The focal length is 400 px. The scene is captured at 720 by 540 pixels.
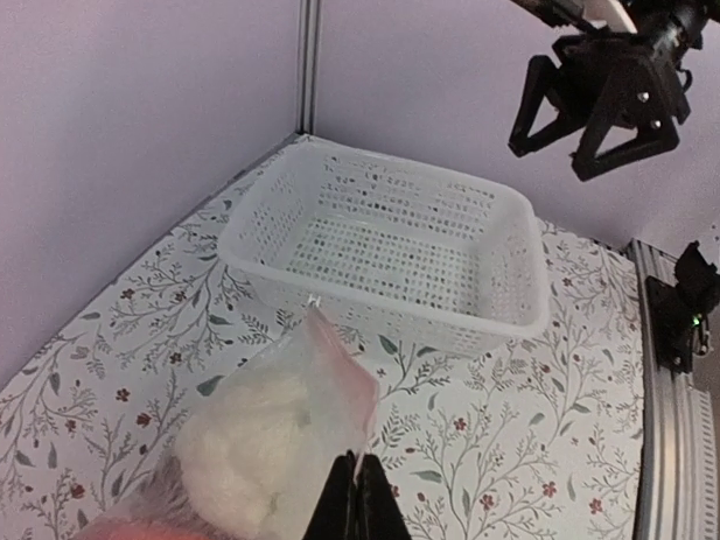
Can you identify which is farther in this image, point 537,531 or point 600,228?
point 600,228

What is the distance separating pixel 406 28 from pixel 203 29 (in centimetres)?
35.8

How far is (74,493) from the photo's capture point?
274mm

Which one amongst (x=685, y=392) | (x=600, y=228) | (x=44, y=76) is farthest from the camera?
(x=600, y=228)

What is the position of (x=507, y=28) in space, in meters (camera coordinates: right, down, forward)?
(0.247, -0.403, 0.551)

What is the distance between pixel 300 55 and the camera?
70.4 cm

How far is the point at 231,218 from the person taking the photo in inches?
16.35

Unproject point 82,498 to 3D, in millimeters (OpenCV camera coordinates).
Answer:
(-266, 221, 274)

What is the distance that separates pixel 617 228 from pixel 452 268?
1.369ft

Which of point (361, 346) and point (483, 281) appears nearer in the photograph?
point (361, 346)

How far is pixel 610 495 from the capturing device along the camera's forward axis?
331 mm

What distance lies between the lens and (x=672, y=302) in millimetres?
493

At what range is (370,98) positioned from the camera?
73.8cm

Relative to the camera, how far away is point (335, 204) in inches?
23.39

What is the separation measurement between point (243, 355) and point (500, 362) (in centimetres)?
29.8

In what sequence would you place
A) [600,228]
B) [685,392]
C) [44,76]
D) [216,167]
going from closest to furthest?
1. [44,76]
2. [685,392]
3. [216,167]
4. [600,228]

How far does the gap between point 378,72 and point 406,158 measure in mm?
183

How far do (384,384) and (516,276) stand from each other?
0.20 m

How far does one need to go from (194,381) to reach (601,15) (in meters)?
0.47

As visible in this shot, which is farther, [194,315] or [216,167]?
[216,167]

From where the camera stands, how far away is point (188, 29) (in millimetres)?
430

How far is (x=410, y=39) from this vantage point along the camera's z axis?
631 millimetres

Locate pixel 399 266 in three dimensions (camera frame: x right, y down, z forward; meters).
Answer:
(0.054, -0.005, 0.543)
